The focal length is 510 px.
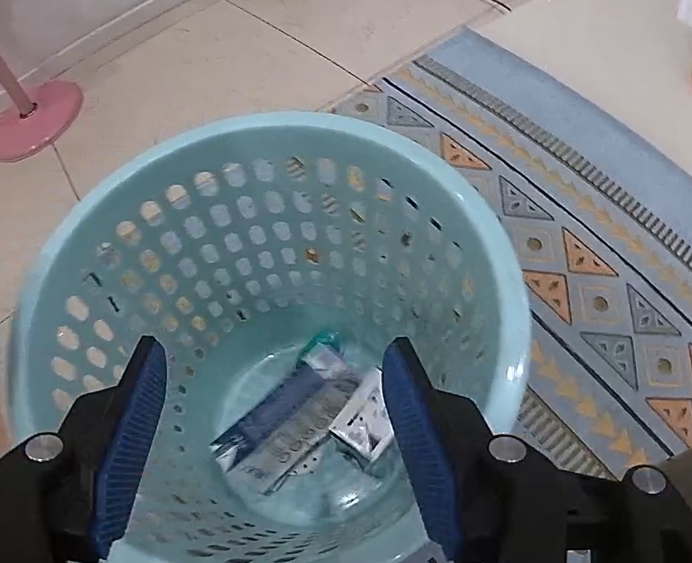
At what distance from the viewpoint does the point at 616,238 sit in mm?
516

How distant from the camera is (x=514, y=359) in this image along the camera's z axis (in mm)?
206

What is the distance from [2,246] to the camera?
3.670ft

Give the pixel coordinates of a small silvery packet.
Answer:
(366, 419)

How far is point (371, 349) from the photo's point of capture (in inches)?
18.01

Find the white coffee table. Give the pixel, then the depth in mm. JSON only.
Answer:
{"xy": [607, 48], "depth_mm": 675}

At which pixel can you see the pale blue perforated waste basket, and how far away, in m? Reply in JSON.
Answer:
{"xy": [270, 353], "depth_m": 0.471}

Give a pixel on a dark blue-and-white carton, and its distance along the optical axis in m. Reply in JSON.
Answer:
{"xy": [288, 426], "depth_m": 0.389}

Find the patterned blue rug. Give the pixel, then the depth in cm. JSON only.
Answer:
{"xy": [607, 255], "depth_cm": 50.6}

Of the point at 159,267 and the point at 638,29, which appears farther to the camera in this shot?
the point at 638,29

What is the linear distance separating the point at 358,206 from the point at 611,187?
0.39 meters

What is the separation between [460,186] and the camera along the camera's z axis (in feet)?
0.83

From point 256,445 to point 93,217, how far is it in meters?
0.22

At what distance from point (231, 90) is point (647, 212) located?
113.7cm

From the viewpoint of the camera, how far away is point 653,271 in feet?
1.61

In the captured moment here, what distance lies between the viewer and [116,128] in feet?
4.24

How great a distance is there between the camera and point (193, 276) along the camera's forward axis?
371mm

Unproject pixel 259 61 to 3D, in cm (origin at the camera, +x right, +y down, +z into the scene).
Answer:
(-24.4, -64.1, 136.6)

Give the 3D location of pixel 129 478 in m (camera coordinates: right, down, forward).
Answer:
(-0.038, 0.037, 0.081)

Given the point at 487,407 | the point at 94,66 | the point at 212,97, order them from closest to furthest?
the point at 487,407 → the point at 212,97 → the point at 94,66

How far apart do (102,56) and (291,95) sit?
803mm

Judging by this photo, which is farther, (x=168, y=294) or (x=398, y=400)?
(x=168, y=294)
